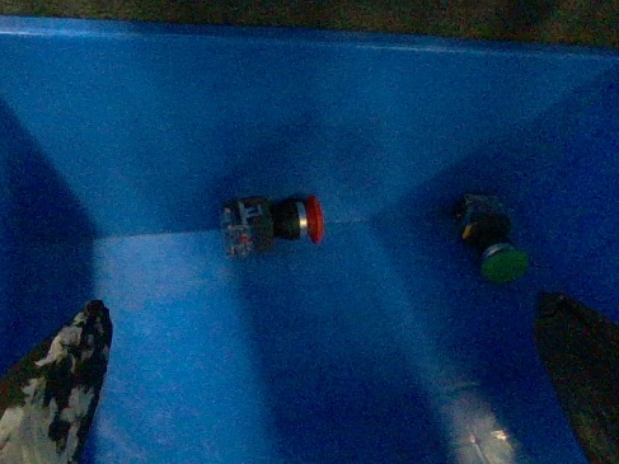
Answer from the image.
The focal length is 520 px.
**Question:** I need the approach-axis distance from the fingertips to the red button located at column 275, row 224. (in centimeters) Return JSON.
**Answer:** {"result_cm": 24.9}

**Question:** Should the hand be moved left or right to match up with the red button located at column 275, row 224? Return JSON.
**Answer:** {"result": "left"}

